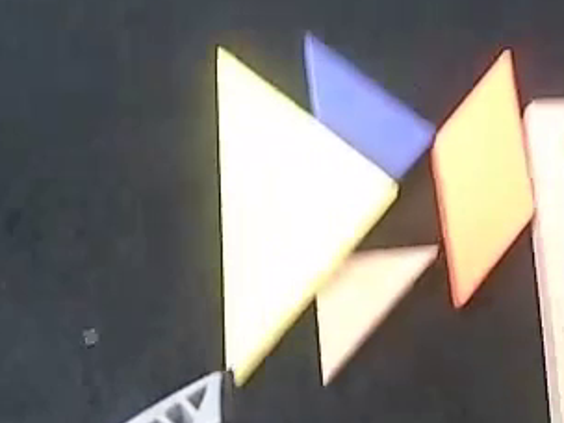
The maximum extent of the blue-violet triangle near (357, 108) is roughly 42 mm.
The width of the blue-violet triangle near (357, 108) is 19 mm.
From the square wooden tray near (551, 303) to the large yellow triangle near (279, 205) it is 79 mm.
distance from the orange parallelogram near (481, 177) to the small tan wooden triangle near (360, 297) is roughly 48 mm
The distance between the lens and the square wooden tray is 228 mm.
